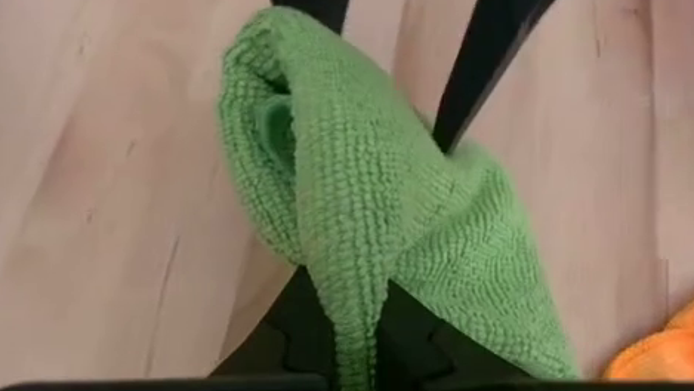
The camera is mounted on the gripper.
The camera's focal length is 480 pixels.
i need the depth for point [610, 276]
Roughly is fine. That's 9 in.
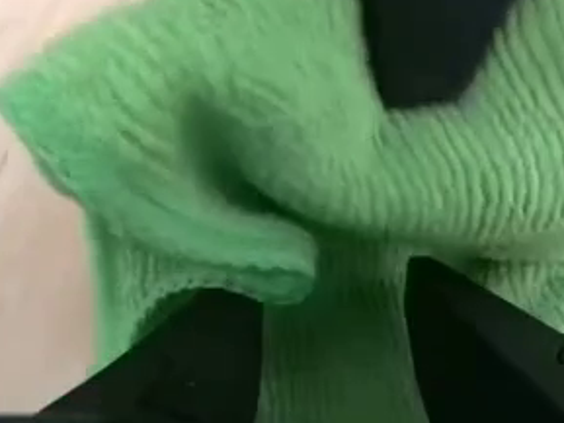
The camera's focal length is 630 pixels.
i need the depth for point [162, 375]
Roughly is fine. That's 3 in.
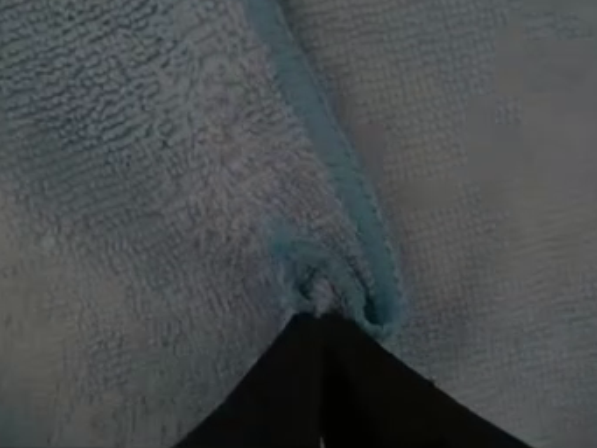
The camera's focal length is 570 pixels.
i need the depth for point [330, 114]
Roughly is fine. That's 4 in.
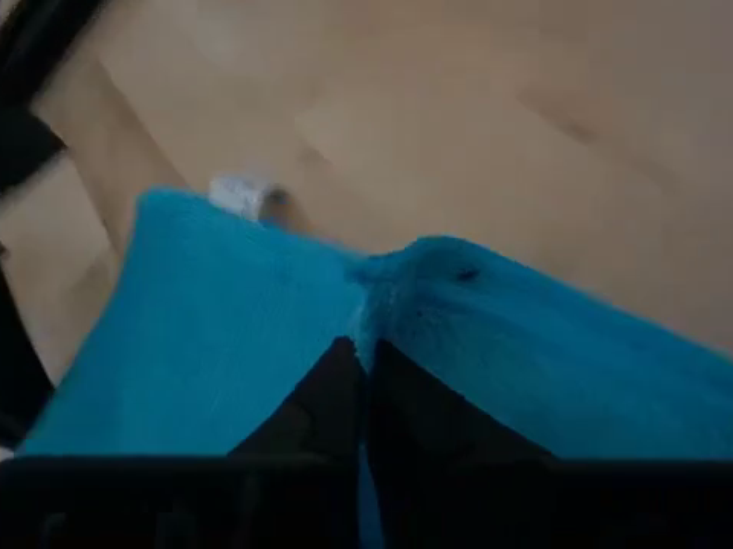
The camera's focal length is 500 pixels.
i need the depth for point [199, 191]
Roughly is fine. That's 7 in.
